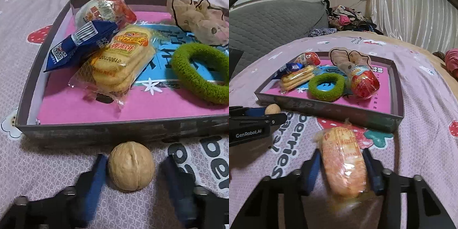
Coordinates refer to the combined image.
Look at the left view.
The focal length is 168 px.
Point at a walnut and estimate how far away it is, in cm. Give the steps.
Pixel: (131, 165)
Edges: (108, 172), (154, 160)
Apparent size = sqrt((154 - 108)^2 + (172 - 160)^2) = 48 px
Physical size: about 3.2 cm
Distance = focal length * physical size / apparent size = 168 * 3.2 / 48 = 11.2 cm
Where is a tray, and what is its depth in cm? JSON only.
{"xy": [153, 128], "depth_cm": 11.3}
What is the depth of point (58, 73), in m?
0.16
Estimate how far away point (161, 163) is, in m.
0.12
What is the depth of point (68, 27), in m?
0.20
